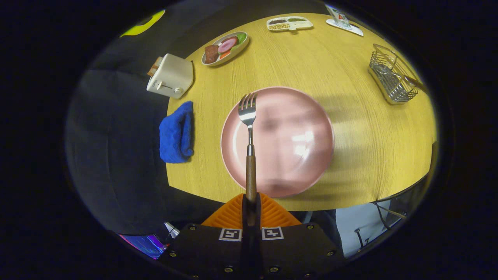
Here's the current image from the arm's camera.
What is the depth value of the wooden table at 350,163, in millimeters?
About 166 mm from the camera.
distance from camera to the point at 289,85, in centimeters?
Around 22.5 cm.
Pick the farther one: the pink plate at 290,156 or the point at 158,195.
The point at 158,195 sits farther back.
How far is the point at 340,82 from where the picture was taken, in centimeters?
The camera is 17.3 cm from the point at 340,82.
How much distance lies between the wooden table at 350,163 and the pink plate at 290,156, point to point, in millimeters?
Looks like 112 mm.
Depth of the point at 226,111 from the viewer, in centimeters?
It's 29.9 cm away.
